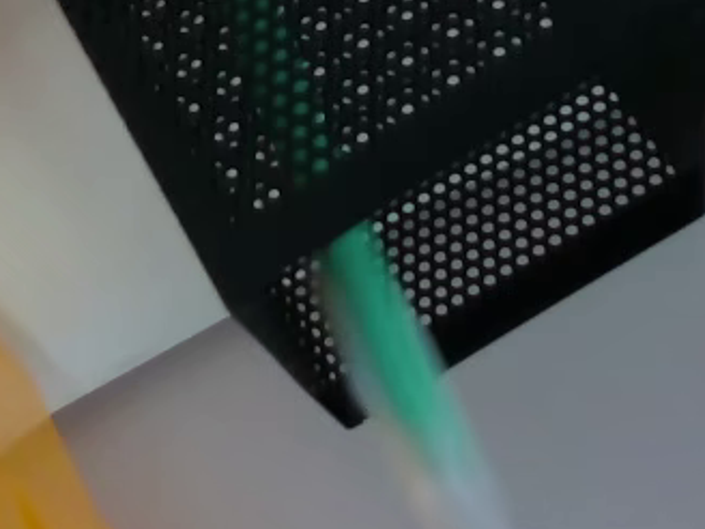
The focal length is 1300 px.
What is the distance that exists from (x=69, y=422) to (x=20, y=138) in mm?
153

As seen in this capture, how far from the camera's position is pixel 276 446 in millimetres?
407

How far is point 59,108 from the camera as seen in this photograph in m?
0.292

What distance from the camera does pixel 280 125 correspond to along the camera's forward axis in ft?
0.547

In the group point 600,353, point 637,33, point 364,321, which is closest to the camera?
point 637,33

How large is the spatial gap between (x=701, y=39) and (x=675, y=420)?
23.2 centimetres

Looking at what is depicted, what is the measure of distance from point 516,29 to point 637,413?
24.6 centimetres

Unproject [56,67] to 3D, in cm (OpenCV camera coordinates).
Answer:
(-6.4, -4.3, 28.1)

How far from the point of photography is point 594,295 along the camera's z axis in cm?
40.9

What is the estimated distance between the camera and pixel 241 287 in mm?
160

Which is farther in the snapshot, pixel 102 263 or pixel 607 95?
pixel 102 263

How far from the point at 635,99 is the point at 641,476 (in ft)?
0.625

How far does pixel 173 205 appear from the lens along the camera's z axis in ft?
0.551

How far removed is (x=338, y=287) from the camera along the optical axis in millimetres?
215

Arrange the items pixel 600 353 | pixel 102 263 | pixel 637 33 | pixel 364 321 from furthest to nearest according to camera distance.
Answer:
pixel 600 353
pixel 102 263
pixel 364 321
pixel 637 33

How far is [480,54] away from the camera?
0.163 metres

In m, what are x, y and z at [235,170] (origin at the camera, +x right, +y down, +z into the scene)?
(-0.015, -0.012, 0.166)

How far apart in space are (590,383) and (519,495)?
0.040 metres

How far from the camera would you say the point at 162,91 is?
174mm

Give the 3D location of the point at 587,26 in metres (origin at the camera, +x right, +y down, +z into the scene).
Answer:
(0.028, -0.029, 0.161)

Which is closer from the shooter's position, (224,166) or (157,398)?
(224,166)

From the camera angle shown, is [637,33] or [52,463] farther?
[52,463]

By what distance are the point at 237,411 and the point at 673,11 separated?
0.275 metres
